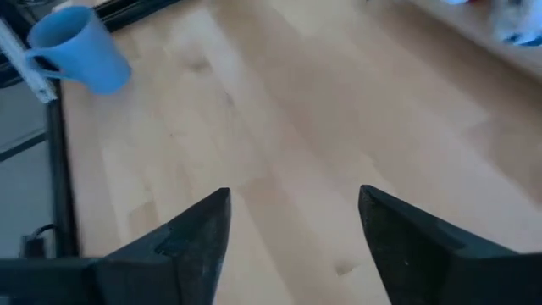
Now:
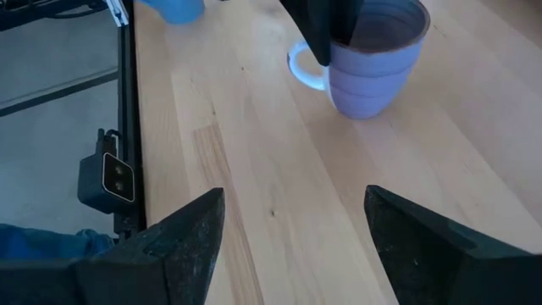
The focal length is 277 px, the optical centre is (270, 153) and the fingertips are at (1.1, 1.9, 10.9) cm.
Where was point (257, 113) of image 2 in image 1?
[191, 183]
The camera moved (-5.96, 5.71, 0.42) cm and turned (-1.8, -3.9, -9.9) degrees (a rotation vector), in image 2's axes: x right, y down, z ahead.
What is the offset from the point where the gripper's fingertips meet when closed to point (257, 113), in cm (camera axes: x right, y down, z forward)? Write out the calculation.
Match in image 1: (191, 183)
Lens distortion: small
With the camera's turn undone = (191, 183) rotated by (1.8, 3.9, 9.9) degrees = (208, 162)
Parallax in x = 208 - 257 = -49 px
Pixels from centre = 208 - 270 = -62 px
Depth = (focal length * move right - pixels from centre * move ahead) / parallax = (277 * (-5.96) - (-62) * 0.42) / (-49) = (-1650.92 - (-26.04)) / (-49) = -1624.88 / (-49) = 33.2 cm
Right of the camera = (x - centre x) * depth / focal length = (257 - 270) * 33.2 / 277 = -1.6 cm
Down from the camera = (y - centre y) * depth / focal length = (113 - 153) * 33.2 / 277 = -4.8 cm
Offset = (right, down, depth) - fingertips = (-1.6, -4.8, 33.2) - (1.1, 1.9, 10.9) = (-2.7, -6.7, 22.3) cm
Between the fingers? no
